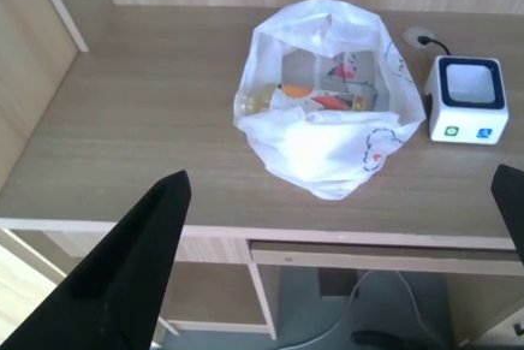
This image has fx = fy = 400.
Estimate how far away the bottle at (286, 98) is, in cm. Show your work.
Physical span ≈ 16.9 cm
Endpoints: (237, 100), (362, 96)
Span in the image = √((362 - 237)² + (100 - 96)²) = 125 px
Distance = focal length × physical span / span in the image = 400 × 16.9 / 125 = 54.1 cm
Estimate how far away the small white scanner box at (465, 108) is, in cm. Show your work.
Physical span ≈ 12.3 cm
Endpoints: (464, 143), (469, 57)
Span in the image = √((469 - 464)² + (143 - 57)²) = 86 px
Distance = focal length × physical span / span in the image = 400 × 12.3 / 86 = 57.2 cm
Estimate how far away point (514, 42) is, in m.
0.695
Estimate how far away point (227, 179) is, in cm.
52.9
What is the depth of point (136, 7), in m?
0.750
